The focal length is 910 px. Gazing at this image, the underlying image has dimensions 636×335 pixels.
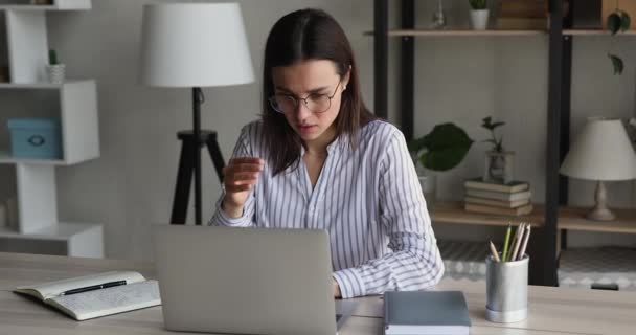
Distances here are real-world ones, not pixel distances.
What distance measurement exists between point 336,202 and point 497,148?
4.91 ft

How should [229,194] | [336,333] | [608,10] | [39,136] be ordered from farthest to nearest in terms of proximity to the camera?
[39,136], [608,10], [229,194], [336,333]

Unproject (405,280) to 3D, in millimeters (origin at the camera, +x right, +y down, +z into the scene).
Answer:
(184, 237, 1912)

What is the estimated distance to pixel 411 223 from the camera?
202cm

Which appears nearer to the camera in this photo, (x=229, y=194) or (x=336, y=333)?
(x=336, y=333)

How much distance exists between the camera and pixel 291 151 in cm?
219

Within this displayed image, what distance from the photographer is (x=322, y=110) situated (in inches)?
78.8

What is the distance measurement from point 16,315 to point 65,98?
218 cm

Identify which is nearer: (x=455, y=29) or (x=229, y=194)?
(x=229, y=194)

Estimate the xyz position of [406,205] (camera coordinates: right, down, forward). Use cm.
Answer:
(20, 9, 204)

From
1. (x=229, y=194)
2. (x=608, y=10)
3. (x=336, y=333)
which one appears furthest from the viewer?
(x=608, y=10)

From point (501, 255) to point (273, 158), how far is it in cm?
71

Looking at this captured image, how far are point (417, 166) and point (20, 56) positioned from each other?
1799mm

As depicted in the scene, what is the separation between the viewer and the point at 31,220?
4.05m

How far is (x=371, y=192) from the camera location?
2.15m

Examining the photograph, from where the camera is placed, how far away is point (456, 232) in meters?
3.75

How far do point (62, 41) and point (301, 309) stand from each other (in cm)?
296

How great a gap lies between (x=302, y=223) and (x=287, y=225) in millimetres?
41

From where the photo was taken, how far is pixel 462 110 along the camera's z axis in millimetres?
3650

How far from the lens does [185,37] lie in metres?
3.36

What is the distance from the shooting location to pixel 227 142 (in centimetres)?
399

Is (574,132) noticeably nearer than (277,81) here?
No

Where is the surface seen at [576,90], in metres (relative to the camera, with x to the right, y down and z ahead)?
(1.00, -0.30, 3.49)
